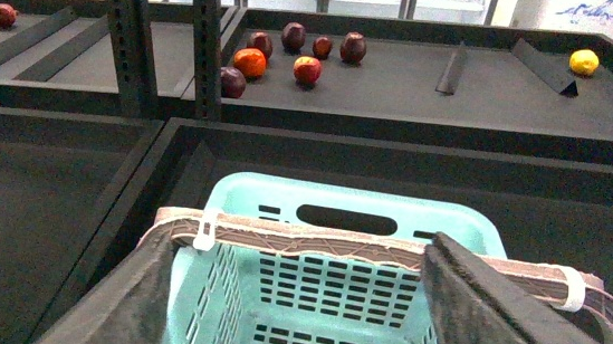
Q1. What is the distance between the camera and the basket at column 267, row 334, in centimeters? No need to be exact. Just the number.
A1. 54

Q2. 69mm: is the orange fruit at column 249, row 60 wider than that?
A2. yes

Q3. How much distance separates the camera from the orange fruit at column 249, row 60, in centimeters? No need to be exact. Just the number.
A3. 118

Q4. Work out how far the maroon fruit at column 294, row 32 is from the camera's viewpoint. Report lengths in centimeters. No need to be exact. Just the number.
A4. 141

